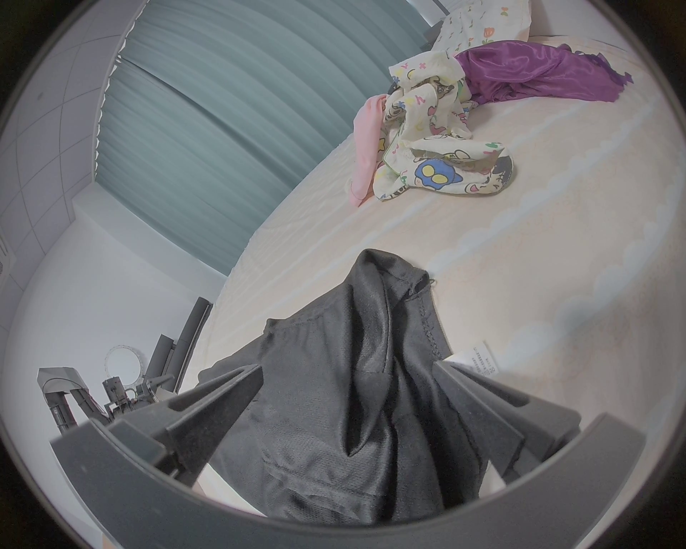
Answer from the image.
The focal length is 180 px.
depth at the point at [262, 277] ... 46 cm.
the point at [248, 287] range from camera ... 53 cm.
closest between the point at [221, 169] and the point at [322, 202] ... The point at [322, 202].
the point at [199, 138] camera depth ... 110 cm.
